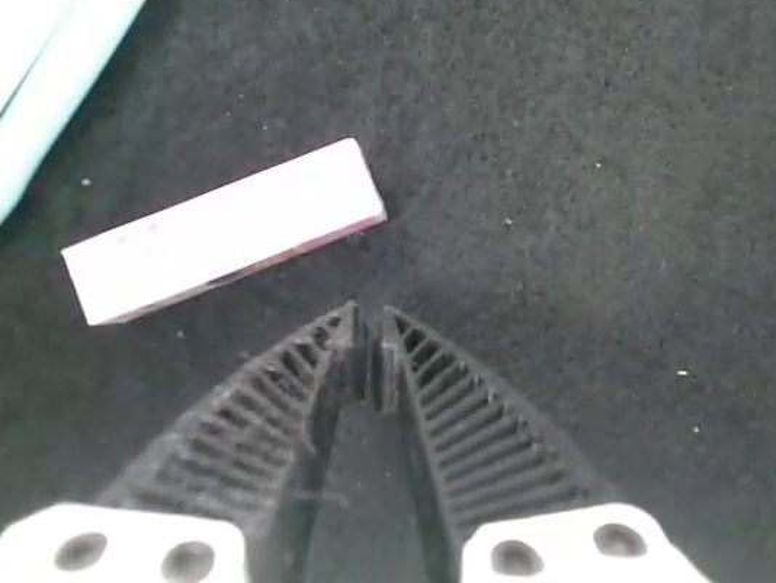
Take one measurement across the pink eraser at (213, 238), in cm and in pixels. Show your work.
True size ≈ 7.5 cm
Edge pixels: (76, 292), (370, 178)
Apparent size = √((370 − 76)² + (292 − 178)²) = 315 px
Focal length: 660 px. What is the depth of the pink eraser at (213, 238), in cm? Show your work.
Depth = focal length × true size / apparent size = 660 × 7.5 / 315 = 15.7 cm
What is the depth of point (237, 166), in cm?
17.4
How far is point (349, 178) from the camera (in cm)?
15.6
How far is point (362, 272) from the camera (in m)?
0.171
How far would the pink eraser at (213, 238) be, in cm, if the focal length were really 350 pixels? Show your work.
Depth = focal length × true size / apparent size = 350 × 7.5 / 315 = 8.3 cm
